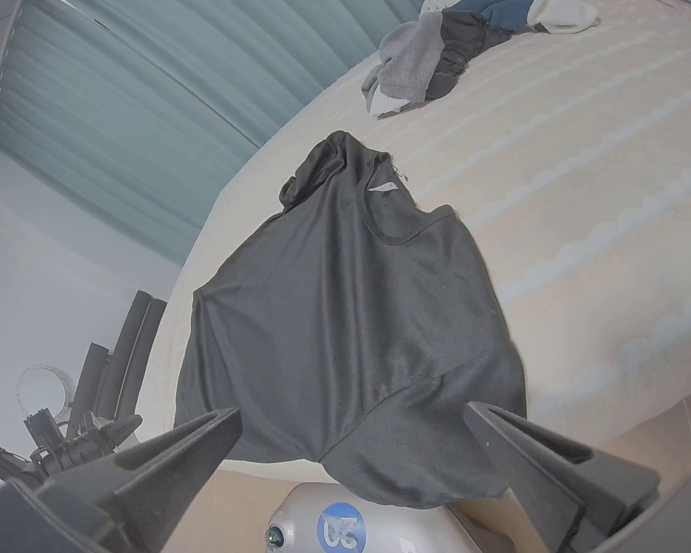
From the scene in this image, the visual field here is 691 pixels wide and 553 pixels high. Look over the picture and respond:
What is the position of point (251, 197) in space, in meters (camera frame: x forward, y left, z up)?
(0.766, 0.310, 0.263)

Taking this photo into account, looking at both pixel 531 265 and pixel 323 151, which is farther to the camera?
pixel 323 151

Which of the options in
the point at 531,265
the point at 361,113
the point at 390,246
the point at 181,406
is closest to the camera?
the point at 531,265

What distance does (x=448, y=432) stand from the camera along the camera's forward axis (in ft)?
0.446

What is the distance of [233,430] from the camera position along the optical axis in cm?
8.1

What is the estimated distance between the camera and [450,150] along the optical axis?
0.268 metres

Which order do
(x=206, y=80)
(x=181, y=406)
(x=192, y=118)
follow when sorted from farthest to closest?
1. (x=192, y=118)
2. (x=206, y=80)
3. (x=181, y=406)

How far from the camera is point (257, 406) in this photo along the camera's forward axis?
263 millimetres

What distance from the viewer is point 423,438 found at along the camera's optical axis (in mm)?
143

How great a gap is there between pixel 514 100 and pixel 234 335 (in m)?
0.529

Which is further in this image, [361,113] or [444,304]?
[361,113]

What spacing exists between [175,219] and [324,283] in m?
2.293

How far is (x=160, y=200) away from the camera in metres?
1.740

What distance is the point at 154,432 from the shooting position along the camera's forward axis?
17.89 inches

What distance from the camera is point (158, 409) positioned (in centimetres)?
48.9

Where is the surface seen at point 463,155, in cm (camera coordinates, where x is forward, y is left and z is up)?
(25.0, -13.4, 14.0)

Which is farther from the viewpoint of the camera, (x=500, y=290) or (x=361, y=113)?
(x=361, y=113)

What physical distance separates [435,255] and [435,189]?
9.1 cm

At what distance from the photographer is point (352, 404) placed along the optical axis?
0.624 ft

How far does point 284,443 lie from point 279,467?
45 millimetres

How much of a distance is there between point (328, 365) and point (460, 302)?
132 mm

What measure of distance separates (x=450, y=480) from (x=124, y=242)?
9.541 feet

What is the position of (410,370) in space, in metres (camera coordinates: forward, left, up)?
(0.174, -0.049, -0.070)
